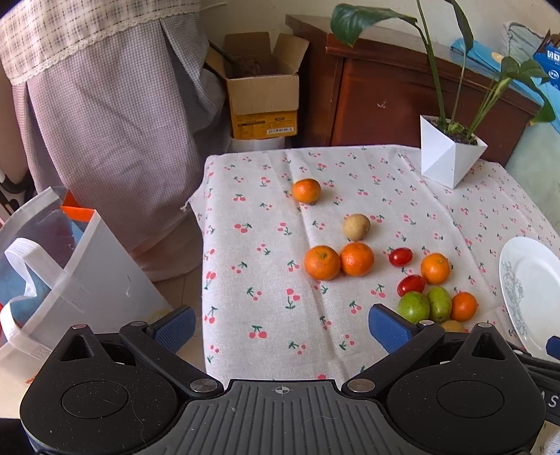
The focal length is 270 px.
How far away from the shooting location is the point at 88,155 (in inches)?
13.00

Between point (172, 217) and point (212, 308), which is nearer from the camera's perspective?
point (212, 308)

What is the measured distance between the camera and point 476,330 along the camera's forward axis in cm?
7.7

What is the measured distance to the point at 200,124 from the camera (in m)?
0.432

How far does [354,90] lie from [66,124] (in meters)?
0.416

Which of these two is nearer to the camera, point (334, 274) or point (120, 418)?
point (120, 418)

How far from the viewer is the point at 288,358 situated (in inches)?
7.35

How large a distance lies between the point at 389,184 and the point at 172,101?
0.330 metres

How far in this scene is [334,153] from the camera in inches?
14.93

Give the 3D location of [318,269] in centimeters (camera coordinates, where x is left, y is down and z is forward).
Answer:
(-3.3, 3.5, 22.3)

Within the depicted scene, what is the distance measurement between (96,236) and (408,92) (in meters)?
0.453

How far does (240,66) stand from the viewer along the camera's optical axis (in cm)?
56.3

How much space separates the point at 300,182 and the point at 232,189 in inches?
3.13

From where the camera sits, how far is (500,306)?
21.6 cm

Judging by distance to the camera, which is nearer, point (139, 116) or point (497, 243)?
point (497, 243)

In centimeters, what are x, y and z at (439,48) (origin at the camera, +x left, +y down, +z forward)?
(-32.8, -38.2, 39.6)

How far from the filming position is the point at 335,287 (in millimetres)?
231
